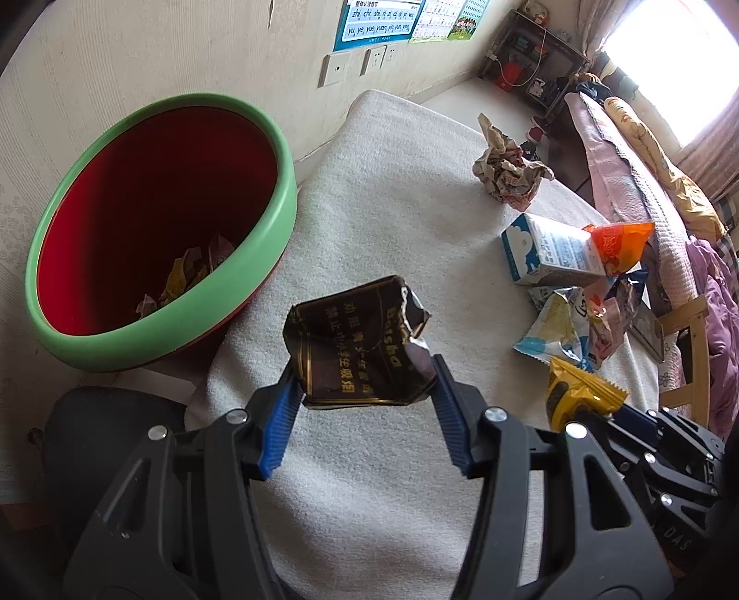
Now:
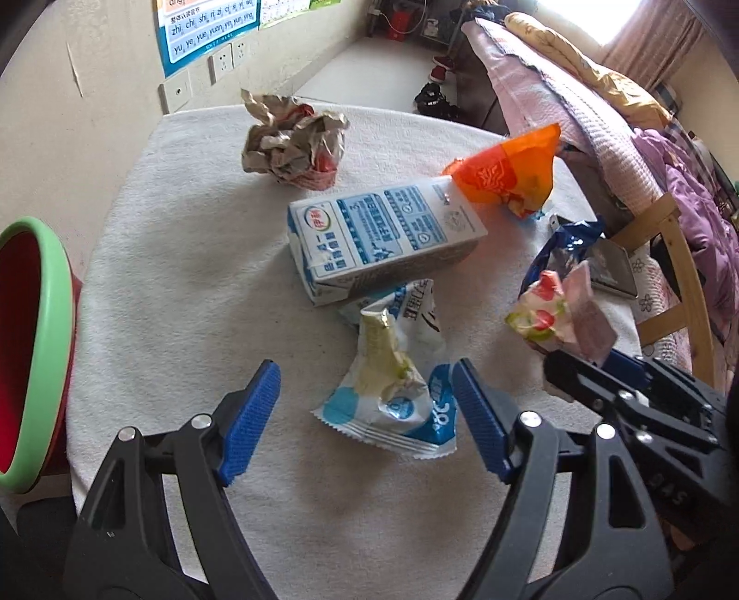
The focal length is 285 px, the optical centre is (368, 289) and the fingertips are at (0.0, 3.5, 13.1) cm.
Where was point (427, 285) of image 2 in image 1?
[580, 290]
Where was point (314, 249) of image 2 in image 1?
[539, 245]
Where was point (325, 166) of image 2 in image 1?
[529, 197]
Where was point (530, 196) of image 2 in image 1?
[622, 263]
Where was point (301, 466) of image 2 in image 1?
[496, 385]
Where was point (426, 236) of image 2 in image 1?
[582, 263]
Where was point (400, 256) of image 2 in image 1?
[573, 268]
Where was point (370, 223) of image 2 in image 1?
[561, 244]
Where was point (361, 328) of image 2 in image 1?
[548, 302]
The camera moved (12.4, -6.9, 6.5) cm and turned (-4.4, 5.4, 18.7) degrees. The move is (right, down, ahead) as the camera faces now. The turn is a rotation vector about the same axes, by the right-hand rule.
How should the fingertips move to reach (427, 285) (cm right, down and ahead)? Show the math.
Same point in image 1: (580, 290)
Lens distortion: too large to triangulate
Depth by eye ≈ 14.6 cm
Right of the camera = (x - centre x) × depth / focal length = (427 - 368) × 14.6 / 285 = 3.0 cm
Down from the camera = (y - centre y) × depth / focal length = (285 - 289) × 14.6 / 285 = -0.2 cm
Offset = (right, down, depth) - fingertips = (3.0, -0.2, 14.6) - (0.0, 3.5, 13.1) = (3.0, -3.7, 1.5) cm
Between the fingers? no
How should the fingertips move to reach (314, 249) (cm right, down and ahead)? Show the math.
Same point in image 1: (539, 245)
Lens distortion: too large to triangulate
Depth by eye ≈ 13.7 cm
Right of the camera = (x - centre x) × depth / focal length = (314 - 368) × 13.7 / 285 = -2.6 cm
Down from the camera = (y - centre y) × depth / focal length = (249 - 289) × 13.7 / 285 = -1.9 cm
Offset = (right, down, depth) - fingertips = (-2.6, -1.9, 13.7) - (0.0, 3.5, 13.1) = (-2.6, -5.4, 0.6) cm
Between the fingers? no
